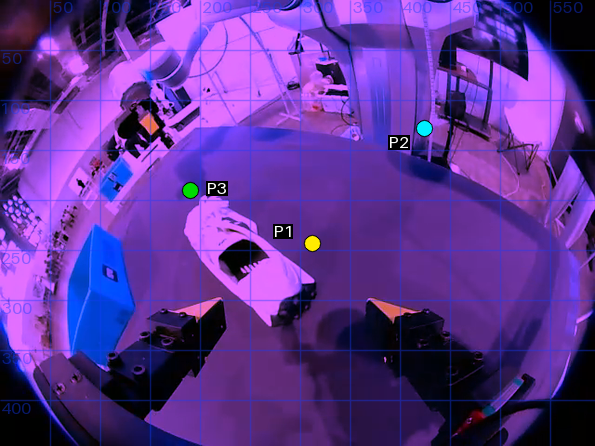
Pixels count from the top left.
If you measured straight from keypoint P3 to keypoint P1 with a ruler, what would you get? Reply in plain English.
I'd say 16.2 in.
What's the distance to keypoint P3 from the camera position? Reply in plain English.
Somewhere near 20.0 in.
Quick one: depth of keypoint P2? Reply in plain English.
Around 23.2 in.
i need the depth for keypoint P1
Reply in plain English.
12.2 in, roughly.
